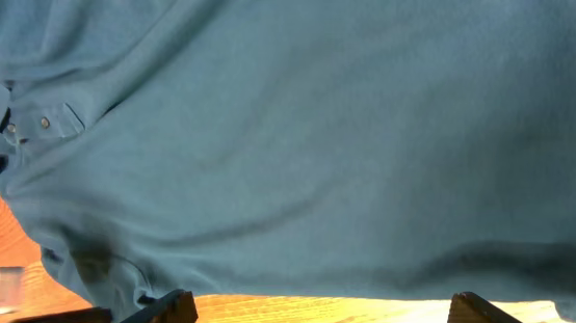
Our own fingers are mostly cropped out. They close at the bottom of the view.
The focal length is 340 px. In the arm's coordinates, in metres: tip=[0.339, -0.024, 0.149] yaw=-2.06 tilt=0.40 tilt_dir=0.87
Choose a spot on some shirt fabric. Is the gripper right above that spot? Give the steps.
Shirt fabric: pixel (385, 150)
Going straight down, the gripper lands at: (410, 165)
Gap right in the image ≈ -0.018 m
Gap up in the image ≈ 0.008 m
Image right, in the arm's axes = (cos(yaw), sin(yaw)) = (cos(-2.06), sin(-2.06)) = (-0.470, -0.883)
Image up, in the arm's axes = (-sin(yaw), cos(yaw)) = (0.883, -0.470)
Move = gap right × image right + gap up × image up = -0.018 × (-0.470, -0.883) + 0.008 × (0.883, -0.470) = (0.016, 0.012) m
New position = tip + move = (0.339, -0.024) + (0.016, 0.012) = (0.355, -0.012) m
Length of the move = √(0.016² + 0.012²) = 0.02000 m
Lined up (within 0.02 m)? 0.02000 ≥ 0.02, so no
